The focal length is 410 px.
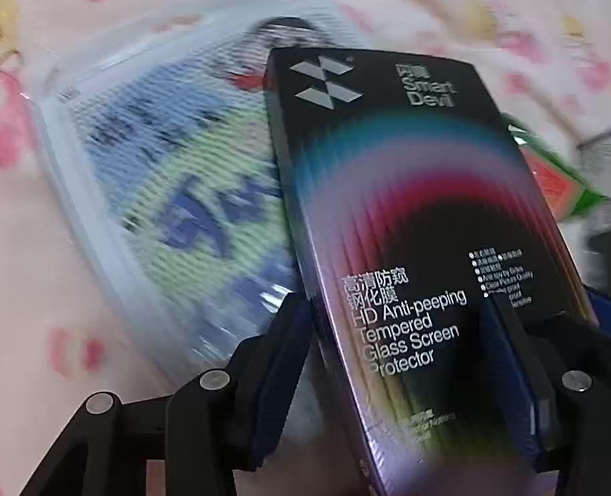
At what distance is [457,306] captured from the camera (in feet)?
0.408

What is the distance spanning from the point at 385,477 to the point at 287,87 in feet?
0.447

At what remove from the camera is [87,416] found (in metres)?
0.077

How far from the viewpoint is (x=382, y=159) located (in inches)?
5.49

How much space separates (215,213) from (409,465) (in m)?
0.105

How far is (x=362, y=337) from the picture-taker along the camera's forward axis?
11.8 centimetres

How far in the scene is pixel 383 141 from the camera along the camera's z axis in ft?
0.468

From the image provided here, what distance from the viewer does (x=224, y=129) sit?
0.152m

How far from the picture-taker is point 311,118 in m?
0.141

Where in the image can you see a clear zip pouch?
[150,164]

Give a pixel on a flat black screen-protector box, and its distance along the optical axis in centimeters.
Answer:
(396, 270), 12.6 centimeters

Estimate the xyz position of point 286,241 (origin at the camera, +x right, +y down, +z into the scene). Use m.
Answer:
(-0.007, -0.002, 0.147)

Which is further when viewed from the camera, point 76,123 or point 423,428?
point 76,123

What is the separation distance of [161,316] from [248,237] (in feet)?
0.140

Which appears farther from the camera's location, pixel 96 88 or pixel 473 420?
pixel 96 88

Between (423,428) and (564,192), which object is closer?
(423,428)

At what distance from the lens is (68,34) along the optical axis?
0.151m

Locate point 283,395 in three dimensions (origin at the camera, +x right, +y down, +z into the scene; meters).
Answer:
(-0.007, 0.037, 0.097)

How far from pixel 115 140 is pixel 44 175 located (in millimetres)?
37
